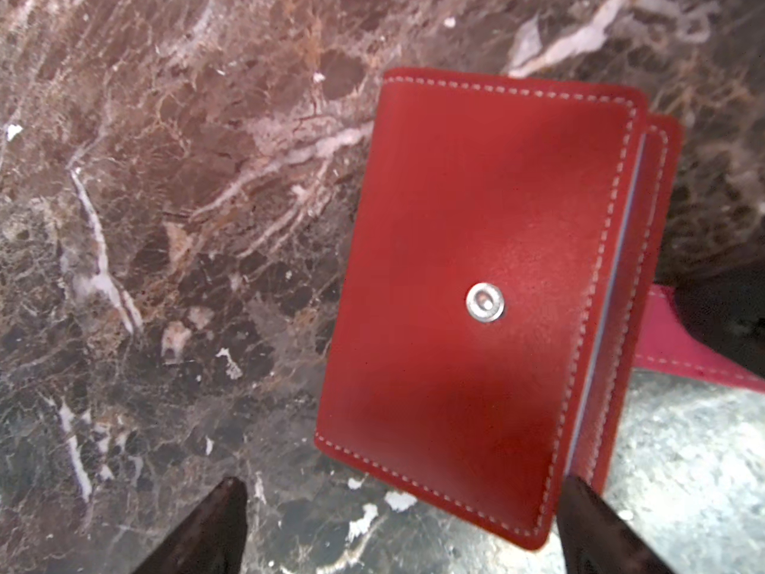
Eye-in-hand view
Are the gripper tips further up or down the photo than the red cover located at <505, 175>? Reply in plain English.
In the photo, the gripper tips appear further down.
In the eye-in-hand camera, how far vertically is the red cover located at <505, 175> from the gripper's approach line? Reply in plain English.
In the wrist view, the vertical jog that puts the tool tip in line with the red cover located at <505, 175> is 6.3 cm up.
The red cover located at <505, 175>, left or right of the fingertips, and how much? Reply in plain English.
Measured left/right from the fingertips, the red cover located at <505, 175> sits 2.6 cm right.
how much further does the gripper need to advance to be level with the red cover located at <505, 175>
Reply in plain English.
Ignoring sideways offset, the red cover located at <505, 175> is ahead of the fingertips along the gripper's pointing direction by 3.5 cm.
